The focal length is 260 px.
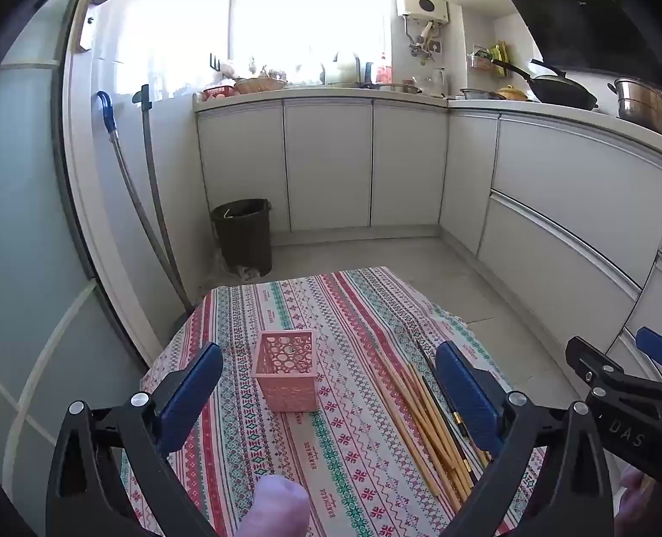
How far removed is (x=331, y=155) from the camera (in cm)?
112.4

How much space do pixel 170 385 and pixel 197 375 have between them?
1.3cm

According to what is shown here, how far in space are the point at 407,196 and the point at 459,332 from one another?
970 mm

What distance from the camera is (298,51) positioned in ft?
4.186

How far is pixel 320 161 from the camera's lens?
3.718ft

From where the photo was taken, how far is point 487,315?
857 millimetres

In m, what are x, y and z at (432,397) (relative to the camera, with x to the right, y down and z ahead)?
(0.152, 0.193, 0.339)

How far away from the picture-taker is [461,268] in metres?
1.149

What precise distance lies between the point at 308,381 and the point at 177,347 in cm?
31.0

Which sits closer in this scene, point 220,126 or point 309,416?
point 309,416

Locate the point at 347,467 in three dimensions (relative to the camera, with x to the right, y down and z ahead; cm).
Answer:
(2.0, 24.7, 25.6)

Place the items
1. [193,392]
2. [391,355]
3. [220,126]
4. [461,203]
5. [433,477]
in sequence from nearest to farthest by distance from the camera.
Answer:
1. [193,392]
2. [433,477]
3. [391,355]
4. [220,126]
5. [461,203]

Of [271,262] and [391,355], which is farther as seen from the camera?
[271,262]

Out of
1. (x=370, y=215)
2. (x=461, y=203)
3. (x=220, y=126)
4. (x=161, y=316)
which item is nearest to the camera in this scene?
(x=161, y=316)

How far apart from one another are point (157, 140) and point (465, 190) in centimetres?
126.4

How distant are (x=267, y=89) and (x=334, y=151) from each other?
18.04 inches

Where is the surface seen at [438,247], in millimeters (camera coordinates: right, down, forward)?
(578, -112, 1324)

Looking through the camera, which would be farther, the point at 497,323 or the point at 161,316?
the point at 497,323

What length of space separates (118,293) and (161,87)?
0.740 m

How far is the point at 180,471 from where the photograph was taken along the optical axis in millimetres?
225

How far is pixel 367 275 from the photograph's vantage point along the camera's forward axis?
62.4 cm

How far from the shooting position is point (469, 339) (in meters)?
0.435

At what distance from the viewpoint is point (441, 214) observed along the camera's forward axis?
4.378ft
